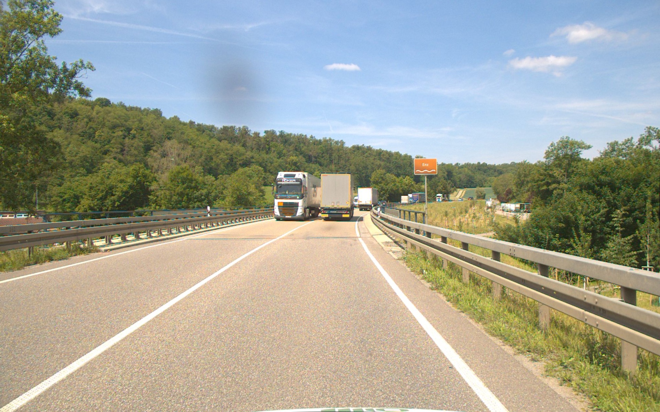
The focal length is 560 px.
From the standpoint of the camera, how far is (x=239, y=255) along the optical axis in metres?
15.8

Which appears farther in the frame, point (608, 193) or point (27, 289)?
point (608, 193)

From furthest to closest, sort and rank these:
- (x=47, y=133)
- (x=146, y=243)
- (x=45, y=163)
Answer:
1. (x=45, y=163)
2. (x=47, y=133)
3. (x=146, y=243)

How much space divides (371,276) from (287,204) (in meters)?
35.4

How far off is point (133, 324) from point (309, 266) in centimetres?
666

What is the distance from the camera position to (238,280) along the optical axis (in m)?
10.8

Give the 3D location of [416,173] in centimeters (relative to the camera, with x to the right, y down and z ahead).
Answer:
(323, -109, 2221)

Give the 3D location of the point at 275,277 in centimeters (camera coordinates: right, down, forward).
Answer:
(-122, 146, 1132)

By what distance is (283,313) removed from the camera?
767 cm

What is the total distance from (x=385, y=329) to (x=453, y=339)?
0.85m

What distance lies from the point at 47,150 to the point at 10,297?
29230mm

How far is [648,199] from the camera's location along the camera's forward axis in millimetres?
46464

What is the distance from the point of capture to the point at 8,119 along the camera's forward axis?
29.2 m

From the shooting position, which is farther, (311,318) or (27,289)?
(27,289)

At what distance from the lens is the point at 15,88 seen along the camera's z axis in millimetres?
32500

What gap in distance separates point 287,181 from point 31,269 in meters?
34.7

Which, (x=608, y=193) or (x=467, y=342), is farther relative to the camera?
(x=608, y=193)

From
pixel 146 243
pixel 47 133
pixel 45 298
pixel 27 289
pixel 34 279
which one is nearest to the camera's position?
pixel 45 298

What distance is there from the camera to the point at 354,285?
10489 mm

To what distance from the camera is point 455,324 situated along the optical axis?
7.16m

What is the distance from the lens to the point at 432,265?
12441 millimetres

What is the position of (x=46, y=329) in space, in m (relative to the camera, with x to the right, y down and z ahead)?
(-3.42, 1.44, 6.59)

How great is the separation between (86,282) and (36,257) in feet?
14.0
